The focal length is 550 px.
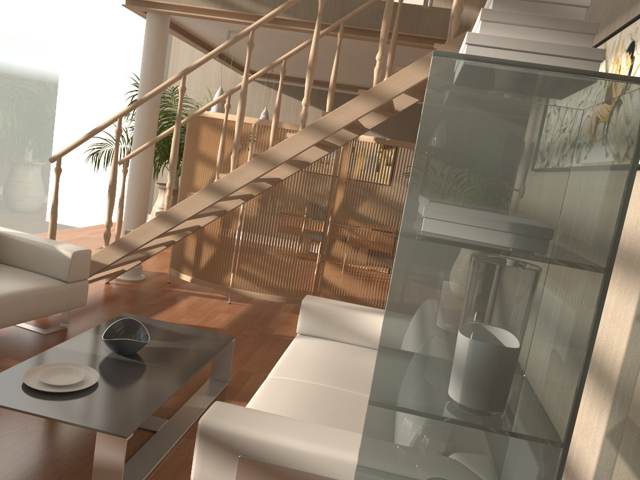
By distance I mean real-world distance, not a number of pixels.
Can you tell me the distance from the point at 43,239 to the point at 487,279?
341cm

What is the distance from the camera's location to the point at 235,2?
15.1 ft

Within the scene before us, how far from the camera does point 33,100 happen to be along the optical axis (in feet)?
19.7

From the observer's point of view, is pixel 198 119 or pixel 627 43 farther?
pixel 198 119

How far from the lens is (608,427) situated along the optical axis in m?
1.46

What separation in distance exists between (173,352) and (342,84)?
5791 millimetres

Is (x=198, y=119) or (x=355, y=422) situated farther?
(x=198, y=119)

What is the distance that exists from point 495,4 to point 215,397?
2.59 metres

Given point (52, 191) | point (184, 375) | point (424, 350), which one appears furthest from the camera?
point (52, 191)

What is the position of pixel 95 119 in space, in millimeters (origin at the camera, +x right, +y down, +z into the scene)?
(-2917, -1575, 7216)

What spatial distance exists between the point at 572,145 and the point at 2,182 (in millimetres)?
6132

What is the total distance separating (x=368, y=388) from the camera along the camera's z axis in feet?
8.33

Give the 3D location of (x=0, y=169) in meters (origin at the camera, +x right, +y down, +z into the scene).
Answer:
(-3.29, -0.72, 5.70)

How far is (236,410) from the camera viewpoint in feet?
5.69

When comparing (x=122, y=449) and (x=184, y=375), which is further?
(x=184, y=375)

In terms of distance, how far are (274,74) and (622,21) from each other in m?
6.45

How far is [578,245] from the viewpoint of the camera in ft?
3.06

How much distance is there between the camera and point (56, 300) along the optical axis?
340 centimetres

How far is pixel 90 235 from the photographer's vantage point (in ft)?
22.7

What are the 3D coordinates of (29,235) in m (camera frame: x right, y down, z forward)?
(-1.93, -0.03, 3.69)

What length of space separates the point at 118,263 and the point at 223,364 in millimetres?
1590

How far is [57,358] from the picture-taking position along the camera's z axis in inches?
100

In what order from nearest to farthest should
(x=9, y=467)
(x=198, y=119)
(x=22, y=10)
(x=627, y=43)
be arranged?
1. (x=627, y=43)
2. (x=9, y=467)
3. (x=198, y=119)
4. (x=22, y=10)
